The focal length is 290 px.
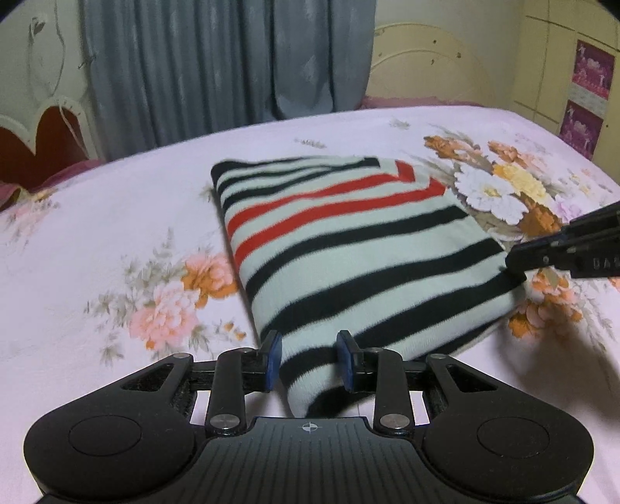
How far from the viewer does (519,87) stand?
1.869 meters

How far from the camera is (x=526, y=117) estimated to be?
1974 millimetres

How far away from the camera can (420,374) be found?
92 mm

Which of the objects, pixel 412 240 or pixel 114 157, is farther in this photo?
pixel 114 157

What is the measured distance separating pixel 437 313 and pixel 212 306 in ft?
0.559

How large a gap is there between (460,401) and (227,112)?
1.631m

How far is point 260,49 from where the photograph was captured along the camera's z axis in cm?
114.1

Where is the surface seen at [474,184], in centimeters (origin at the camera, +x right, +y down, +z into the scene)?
(25.1, -12.9, 38.1)

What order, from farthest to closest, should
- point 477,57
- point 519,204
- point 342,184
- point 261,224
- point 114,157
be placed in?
1. point 477,57
2. point 114,157
3. point 519,204
4. point 342,184
5. point 261,224

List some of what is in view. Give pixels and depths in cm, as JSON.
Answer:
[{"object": "grey curtain", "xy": [224, 65], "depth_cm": 117.5}, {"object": "floral bedsheet", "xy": [116, 216], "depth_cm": 32.0}, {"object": "folded striped sweater", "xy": [348, 248], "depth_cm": 20.7}]

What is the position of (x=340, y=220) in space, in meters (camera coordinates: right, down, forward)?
(0.025, -0.040, 0.236)

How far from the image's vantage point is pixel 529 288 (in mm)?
237

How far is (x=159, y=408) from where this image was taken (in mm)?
61

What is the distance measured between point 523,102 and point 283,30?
7.981 ft

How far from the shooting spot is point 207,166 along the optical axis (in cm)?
40.6

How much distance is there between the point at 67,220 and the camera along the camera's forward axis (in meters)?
0.320

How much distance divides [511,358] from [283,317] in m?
0.182

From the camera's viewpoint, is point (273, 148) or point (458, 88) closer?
point (273, 148)
